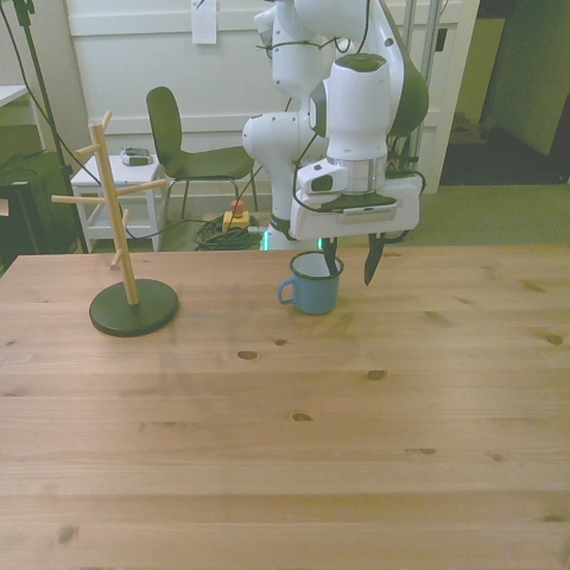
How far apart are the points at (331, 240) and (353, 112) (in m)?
0.20
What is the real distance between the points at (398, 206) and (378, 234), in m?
0.05
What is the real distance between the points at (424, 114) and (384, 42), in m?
0.14
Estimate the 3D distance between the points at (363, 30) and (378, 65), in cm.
21.8
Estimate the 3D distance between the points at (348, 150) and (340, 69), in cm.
10.5
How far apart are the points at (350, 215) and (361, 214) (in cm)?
1.6
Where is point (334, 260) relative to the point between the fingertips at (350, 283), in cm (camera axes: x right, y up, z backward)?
-3.7, 3.7, 3.4
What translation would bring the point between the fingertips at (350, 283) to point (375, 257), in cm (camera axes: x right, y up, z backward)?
3.1, 4.3, 3.5
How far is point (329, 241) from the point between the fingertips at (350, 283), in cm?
9.7
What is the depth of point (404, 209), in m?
0.70
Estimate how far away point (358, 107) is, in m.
0.61
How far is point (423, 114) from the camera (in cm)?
69.8
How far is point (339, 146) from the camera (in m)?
0.65
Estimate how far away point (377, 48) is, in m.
0.75
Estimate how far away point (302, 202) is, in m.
0.69
